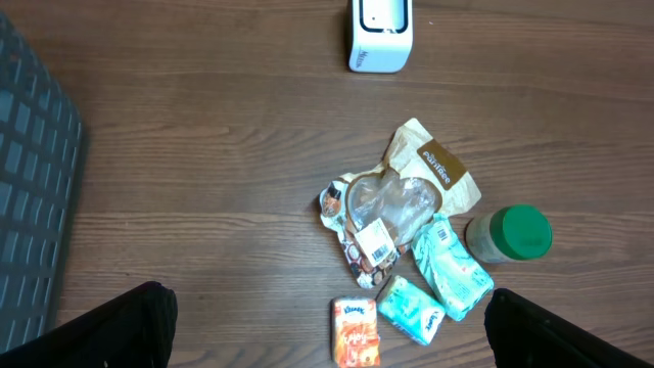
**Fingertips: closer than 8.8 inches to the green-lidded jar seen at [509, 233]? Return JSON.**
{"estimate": false}

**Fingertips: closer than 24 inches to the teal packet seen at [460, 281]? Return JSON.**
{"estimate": true}

